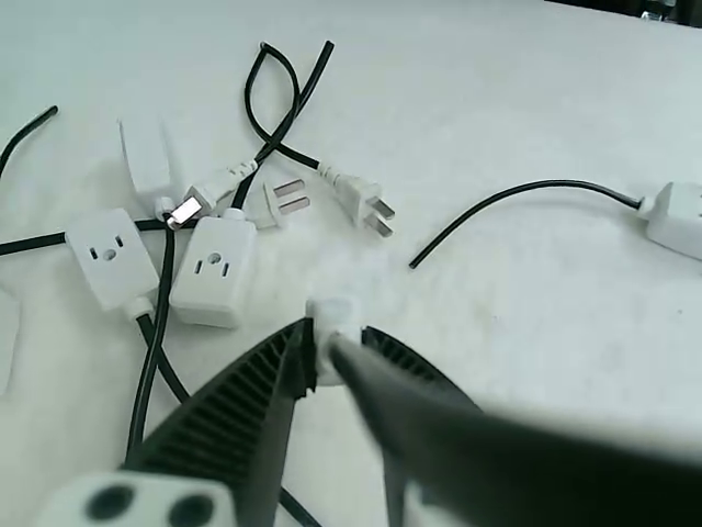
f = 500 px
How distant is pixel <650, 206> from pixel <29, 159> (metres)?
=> 0.341 m.
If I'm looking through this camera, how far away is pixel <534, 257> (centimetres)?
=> 24.4 cm.
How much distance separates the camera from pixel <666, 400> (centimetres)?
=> 20.7 cm.
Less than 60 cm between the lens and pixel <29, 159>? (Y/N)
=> Y.
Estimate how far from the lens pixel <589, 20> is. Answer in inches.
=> 13.3 in.
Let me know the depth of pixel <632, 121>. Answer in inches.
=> 11.4 in.
